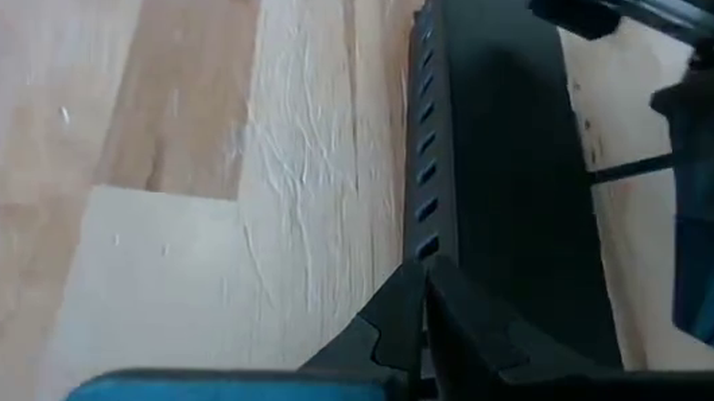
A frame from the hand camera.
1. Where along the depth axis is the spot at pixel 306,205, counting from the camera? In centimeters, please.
16.3cm.
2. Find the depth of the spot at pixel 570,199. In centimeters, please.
15.1cm.
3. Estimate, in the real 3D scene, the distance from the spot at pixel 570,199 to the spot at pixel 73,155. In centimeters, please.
16.7cm.
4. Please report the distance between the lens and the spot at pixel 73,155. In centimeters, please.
14.4cm.
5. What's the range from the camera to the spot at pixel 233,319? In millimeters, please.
140mm.
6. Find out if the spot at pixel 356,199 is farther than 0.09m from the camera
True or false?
True.
